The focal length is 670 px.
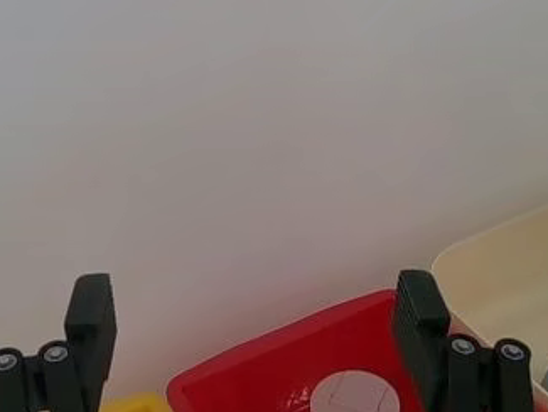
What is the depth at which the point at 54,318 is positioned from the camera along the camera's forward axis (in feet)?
1.369

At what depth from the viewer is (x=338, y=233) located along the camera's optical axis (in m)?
0.493

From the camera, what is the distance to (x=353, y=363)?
481mm

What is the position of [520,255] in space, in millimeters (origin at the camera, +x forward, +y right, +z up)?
(550, 201, -41)

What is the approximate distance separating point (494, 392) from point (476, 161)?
398 mm

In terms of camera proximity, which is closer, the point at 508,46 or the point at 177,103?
the point at 177,103

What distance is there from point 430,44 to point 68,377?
36.9cm

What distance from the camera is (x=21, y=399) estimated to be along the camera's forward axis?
139 millimetres

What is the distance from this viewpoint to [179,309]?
45.8cm

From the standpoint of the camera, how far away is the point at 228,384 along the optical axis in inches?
17.29

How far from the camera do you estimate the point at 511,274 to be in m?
0.553

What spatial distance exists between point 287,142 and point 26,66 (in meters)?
0.169

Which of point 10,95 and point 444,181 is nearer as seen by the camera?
point 10,95

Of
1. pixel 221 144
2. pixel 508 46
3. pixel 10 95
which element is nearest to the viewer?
pixel 10 95

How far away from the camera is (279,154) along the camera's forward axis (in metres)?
0.436

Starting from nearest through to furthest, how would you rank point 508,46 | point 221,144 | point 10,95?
point 10,95 < point 221,144 < point 508,46

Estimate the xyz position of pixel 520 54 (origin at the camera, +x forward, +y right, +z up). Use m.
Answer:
(0.491, 0.179, 0.110)

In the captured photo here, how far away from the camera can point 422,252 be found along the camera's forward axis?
546mm

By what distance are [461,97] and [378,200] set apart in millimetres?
94

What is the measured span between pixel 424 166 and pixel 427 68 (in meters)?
0.078

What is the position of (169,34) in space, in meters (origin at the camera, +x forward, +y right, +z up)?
(0.365, -0.058, 0.094)

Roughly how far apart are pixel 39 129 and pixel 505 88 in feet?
1.095

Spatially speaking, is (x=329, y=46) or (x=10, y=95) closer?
(x=10, y=95)
